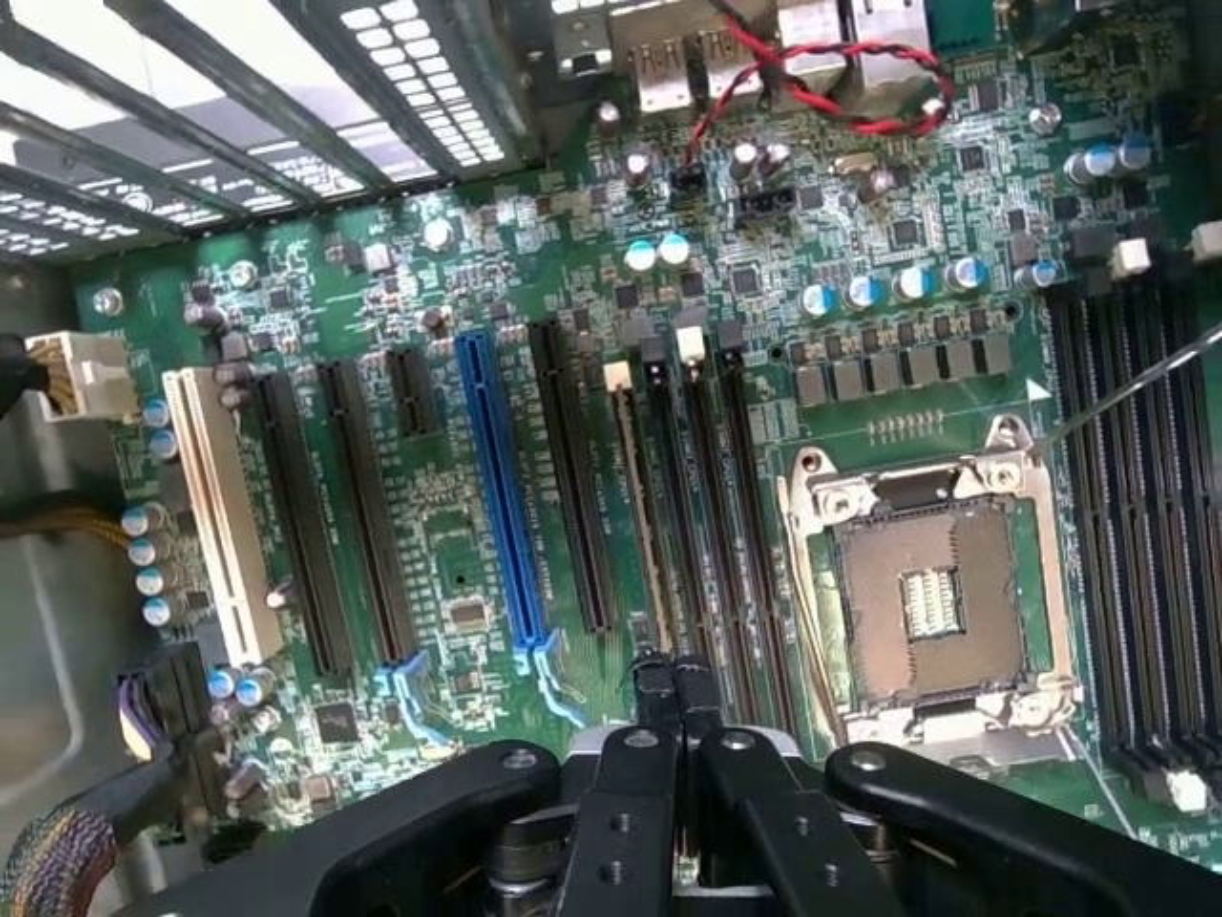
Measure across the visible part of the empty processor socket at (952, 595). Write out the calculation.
Real size ≈ 7.0 cm
Endpoints: (815, 613), (1056, 583)
Size in the image = √((1056 − 815)² + (613 − 583)²) = 243 px
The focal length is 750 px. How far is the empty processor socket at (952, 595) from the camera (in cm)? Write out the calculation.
Depth = focal length × real size ÷ size in the image = 750 × 7.0 ÷ 243 = 21.6 cm
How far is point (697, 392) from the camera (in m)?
0.209
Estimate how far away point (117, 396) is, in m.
0.213
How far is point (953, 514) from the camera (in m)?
0.214
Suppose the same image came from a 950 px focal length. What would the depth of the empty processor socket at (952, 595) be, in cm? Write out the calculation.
Depth = focal length × real size ÷ size in the image = 950 × 7.0 ÷ 243 = 27.4 cm
